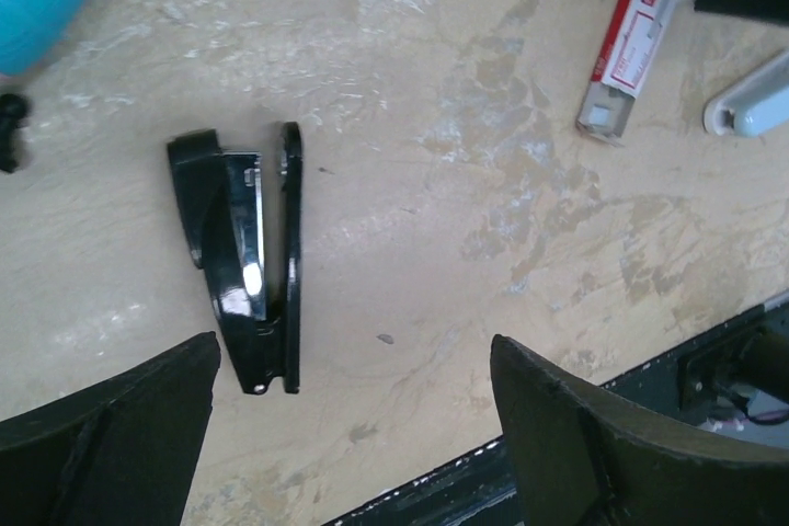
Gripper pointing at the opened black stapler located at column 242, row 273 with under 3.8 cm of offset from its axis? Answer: no
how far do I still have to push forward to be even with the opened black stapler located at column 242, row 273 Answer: The opened black stapler located at column 242, row 273: 8.1 cm.
